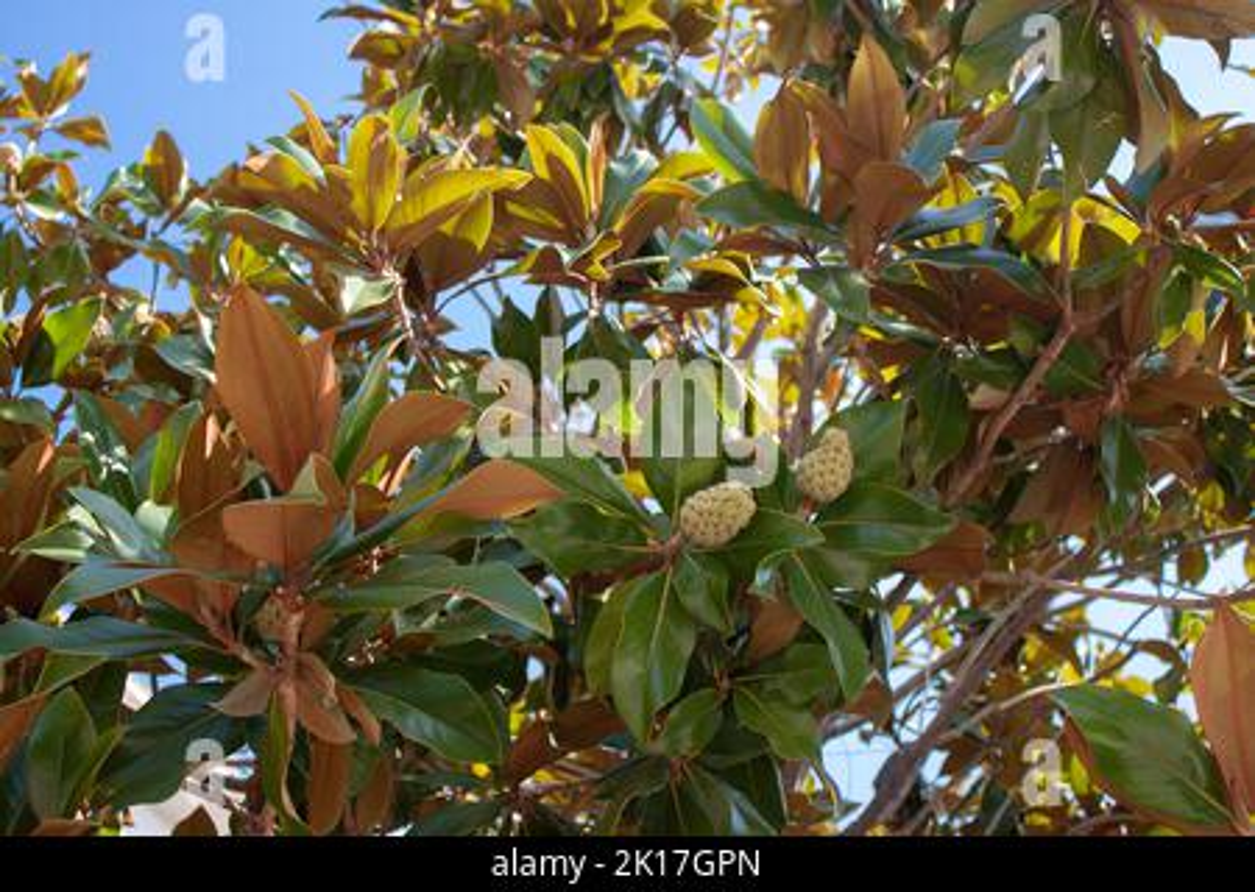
### So how far away from us is the green glossy leaf at x=447, y=583 in this picture (m)?
1.48

### Of the magnolia seed cone at x=718, y=514 and the branch at x=955, y=703, which has the smaller depth?
magnolia seed cone

### I need to know which of the spot at pixel x=860, y=536 and the spot at pixel x=980, y=299 is farther from the camera.
spot at pixel x=980, y=299

